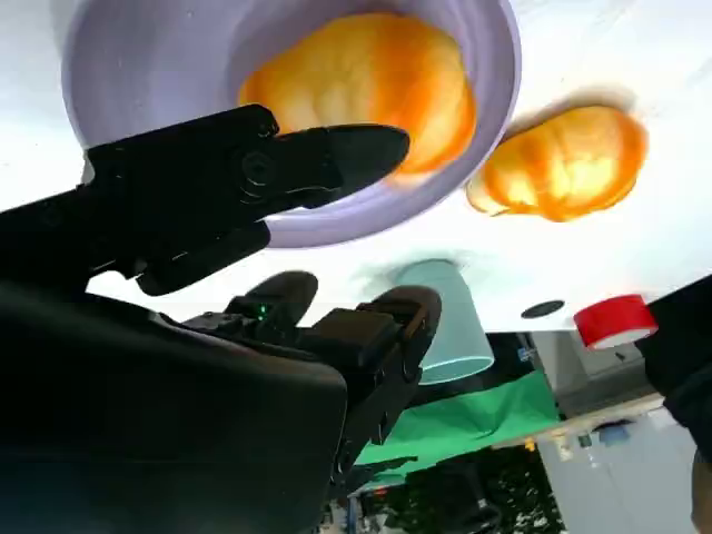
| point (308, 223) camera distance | 28 cm |
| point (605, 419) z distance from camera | 203 cm |
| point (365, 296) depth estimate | 45 cm |
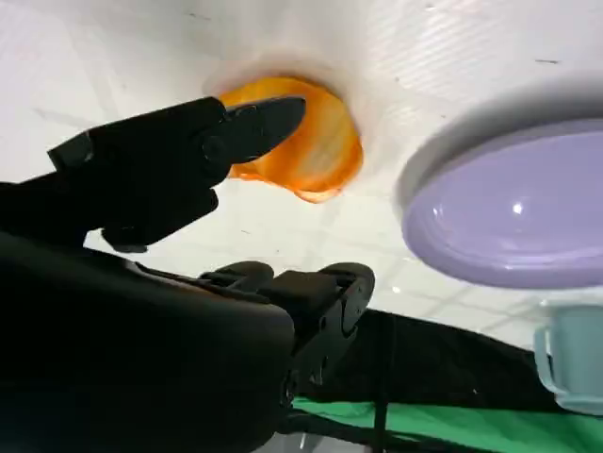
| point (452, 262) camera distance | 32 cm |
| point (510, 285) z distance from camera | 32 cm |
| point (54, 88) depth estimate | 25 cm |
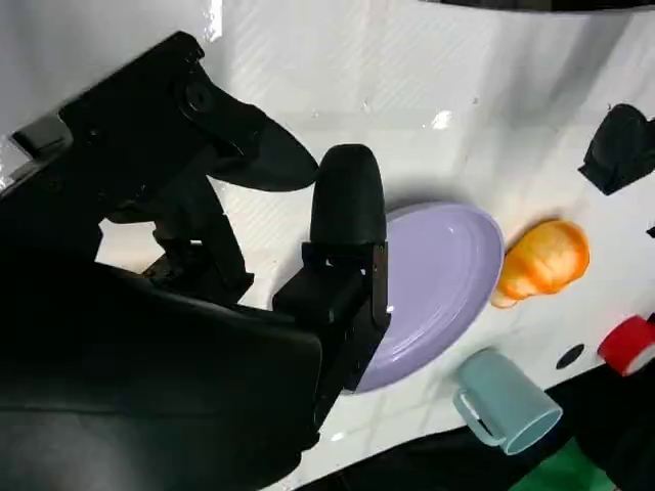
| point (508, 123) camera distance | 29 cm |
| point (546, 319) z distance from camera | 52 cm |
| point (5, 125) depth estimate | 16 cm |
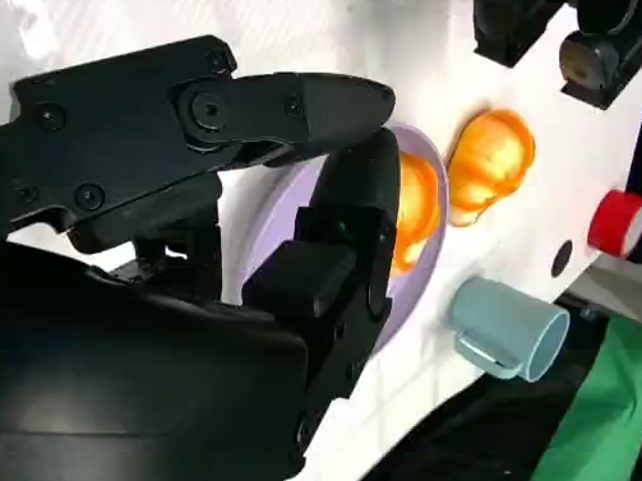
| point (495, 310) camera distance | 49 cm |
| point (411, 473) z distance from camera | 91 cm |
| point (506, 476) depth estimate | 89 cm |
